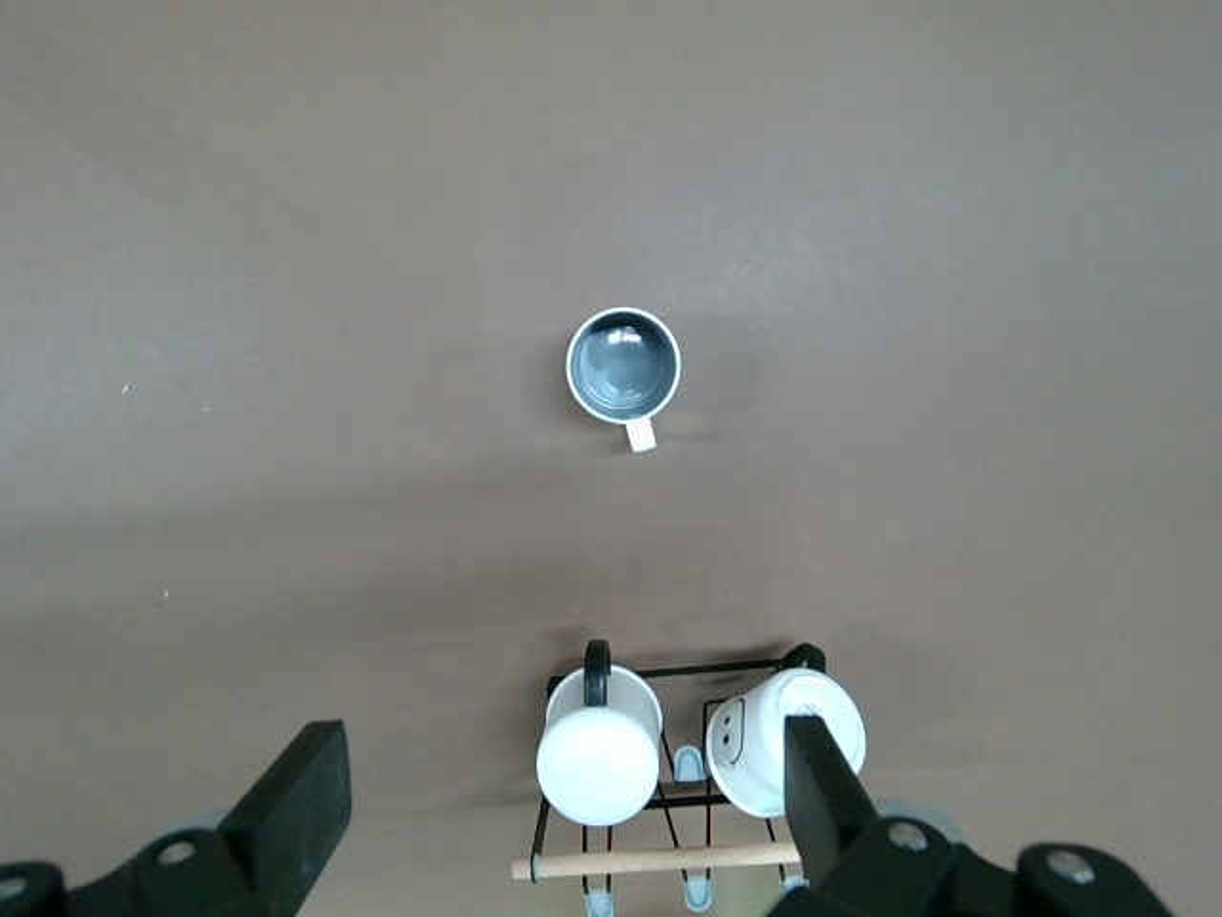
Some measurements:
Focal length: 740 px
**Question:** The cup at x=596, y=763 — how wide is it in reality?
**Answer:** 79 mm

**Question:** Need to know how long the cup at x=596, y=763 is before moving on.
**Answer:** 117 mm

